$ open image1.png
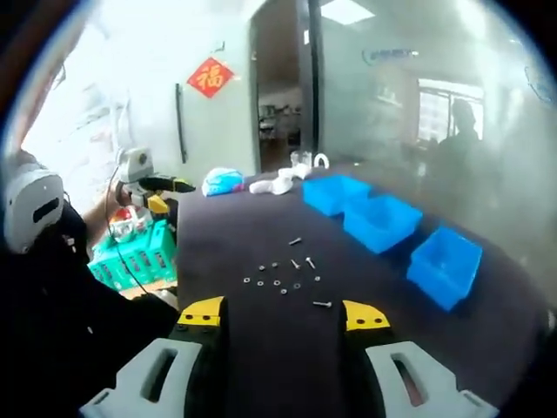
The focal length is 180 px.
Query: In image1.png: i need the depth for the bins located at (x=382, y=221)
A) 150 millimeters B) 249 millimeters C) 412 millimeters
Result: C)
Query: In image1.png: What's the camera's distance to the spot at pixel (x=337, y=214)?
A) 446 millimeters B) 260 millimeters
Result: A)
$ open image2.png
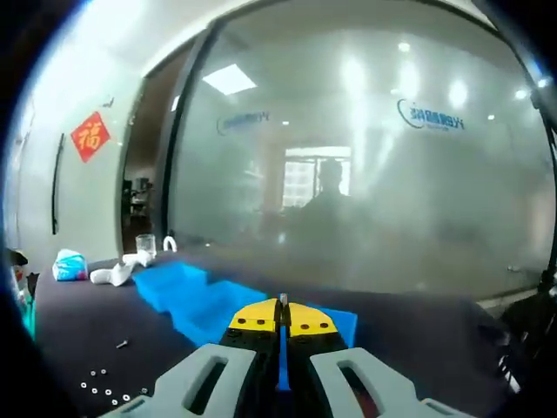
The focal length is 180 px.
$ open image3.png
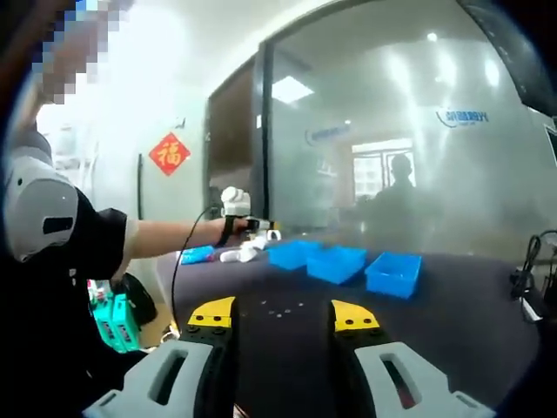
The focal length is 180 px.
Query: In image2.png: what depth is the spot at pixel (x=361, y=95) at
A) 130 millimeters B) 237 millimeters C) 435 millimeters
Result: C)
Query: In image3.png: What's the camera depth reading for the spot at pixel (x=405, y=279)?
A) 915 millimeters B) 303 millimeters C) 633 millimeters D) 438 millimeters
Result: B)
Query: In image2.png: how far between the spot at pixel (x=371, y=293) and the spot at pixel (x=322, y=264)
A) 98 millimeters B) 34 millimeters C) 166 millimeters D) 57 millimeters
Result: C)
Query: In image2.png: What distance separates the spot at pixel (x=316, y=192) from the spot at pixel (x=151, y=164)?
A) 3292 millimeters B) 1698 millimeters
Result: B)
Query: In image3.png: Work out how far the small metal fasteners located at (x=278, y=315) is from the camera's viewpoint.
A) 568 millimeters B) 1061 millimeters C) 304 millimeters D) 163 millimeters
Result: C)
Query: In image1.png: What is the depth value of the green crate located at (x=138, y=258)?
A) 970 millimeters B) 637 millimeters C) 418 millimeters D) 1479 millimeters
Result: A)
